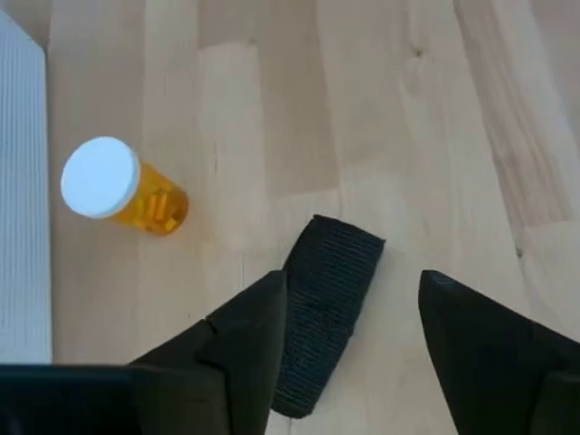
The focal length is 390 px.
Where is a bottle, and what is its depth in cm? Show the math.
Location: (115, 189)
Endpoints: (63, 168), (186, 198)
Size in pixels = √((186 - 63)² + (198 - 168)²) = 127 px
Actual size ≈ 7.3 cm
Distance from the camera = focal length · actual size / size in pixels = 390 · 7.3 / 127 = 22.4 cm
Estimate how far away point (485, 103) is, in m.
0.247
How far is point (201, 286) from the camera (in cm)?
25.1
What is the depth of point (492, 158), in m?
0.237
